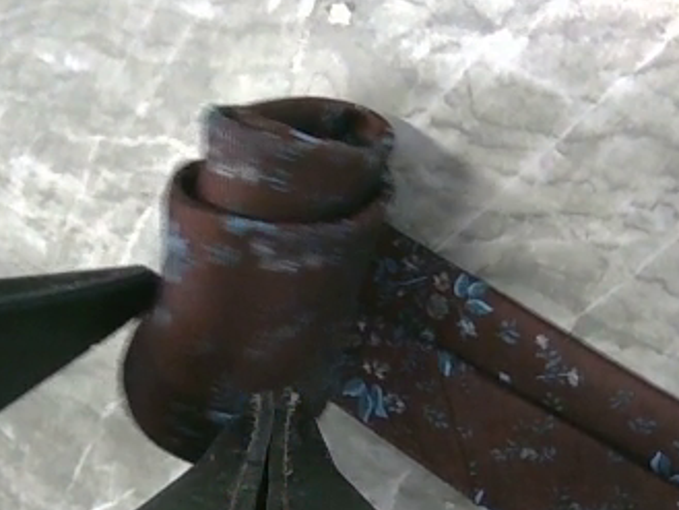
| measured depth of pixel column 494, row 436 | 202 millimeters |
| shallower of pixel column 644, row 271 and pixel column 225, row 271 | Pixel column 225, row 271 |
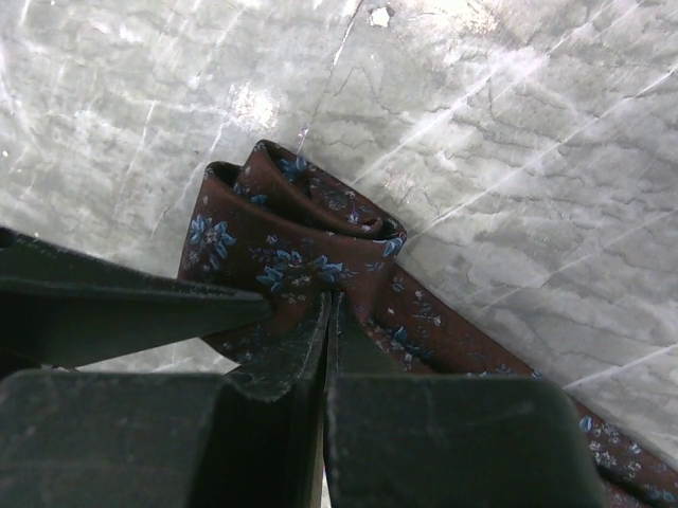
| measured depth of pixel column 132, row 80 | 171 millimeters |
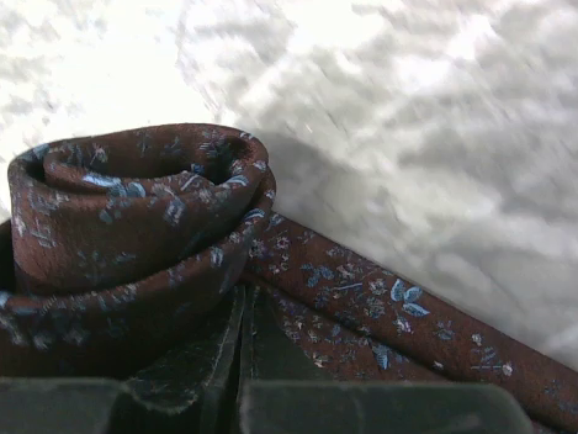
| measured depth of pixel column 102, row 195 | 86 millimeters |
